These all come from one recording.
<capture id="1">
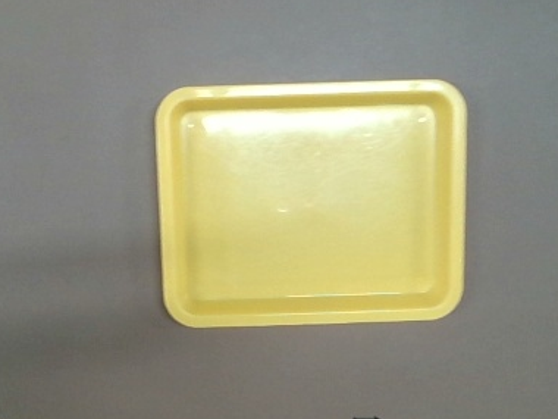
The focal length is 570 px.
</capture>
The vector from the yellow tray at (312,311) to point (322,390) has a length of four inches.
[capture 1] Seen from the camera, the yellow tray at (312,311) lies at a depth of twenty-five inches.
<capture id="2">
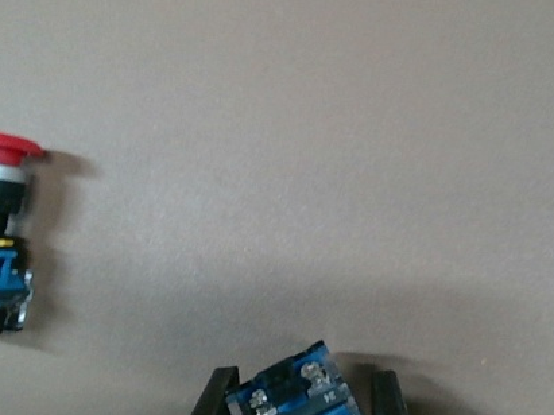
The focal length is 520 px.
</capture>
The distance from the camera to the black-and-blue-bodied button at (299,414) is five inches.
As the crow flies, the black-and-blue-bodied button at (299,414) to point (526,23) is six inches.
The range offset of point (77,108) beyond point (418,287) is three inches.
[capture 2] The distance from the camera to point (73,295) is nine inches.
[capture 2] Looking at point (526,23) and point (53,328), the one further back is point (53,328).
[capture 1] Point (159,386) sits twenty-six inches from the camera.
